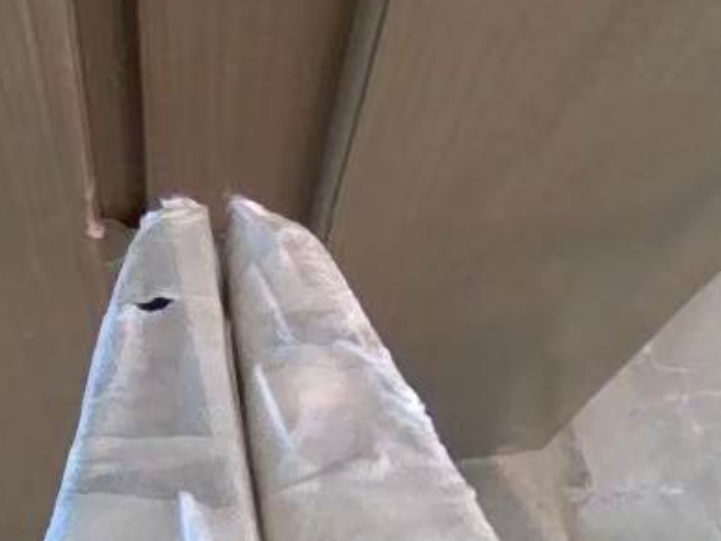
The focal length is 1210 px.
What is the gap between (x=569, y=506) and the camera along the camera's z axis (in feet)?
2.530

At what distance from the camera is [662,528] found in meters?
0.775

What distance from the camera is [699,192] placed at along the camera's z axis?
46.5 cm

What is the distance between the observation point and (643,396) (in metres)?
0.809

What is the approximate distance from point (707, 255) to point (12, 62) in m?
0.371

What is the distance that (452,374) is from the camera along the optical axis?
60.6 centimetres

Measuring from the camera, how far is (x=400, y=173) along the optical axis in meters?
0.390

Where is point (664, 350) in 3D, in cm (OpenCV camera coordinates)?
(18.5, 5.2, 82.4)

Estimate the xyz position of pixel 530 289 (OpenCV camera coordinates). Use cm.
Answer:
(6.5, 0.8, 51.7)

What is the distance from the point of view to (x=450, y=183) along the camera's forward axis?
0.405 meters

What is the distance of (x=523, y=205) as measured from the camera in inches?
17.29

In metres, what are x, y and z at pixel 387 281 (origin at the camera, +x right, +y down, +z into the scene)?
(0.008, 0.005, 0.467)

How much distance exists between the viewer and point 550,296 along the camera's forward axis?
0.534 metres
